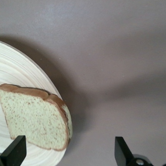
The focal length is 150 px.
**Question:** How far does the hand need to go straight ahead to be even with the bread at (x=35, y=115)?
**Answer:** About 9 cm.

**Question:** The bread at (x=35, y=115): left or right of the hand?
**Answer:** Left.

